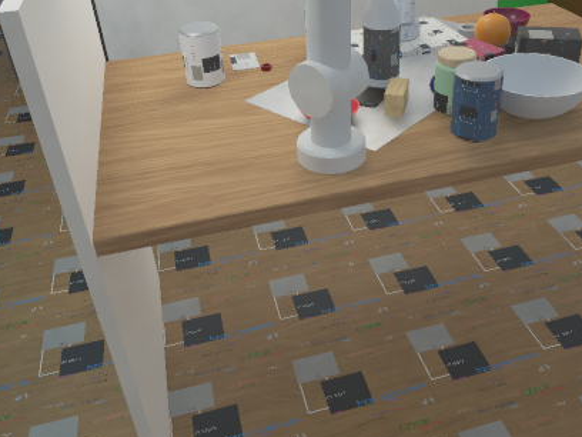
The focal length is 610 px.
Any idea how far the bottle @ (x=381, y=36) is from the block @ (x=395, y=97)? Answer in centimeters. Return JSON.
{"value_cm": 13.6}

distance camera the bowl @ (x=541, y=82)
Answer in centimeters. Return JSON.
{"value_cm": 104.5}

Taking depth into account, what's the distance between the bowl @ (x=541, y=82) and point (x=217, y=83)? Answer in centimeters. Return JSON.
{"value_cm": 60.1}

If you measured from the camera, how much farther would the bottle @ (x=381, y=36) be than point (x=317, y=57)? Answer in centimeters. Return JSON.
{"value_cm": 25.4}

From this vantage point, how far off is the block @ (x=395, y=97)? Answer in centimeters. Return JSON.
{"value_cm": 100.0}

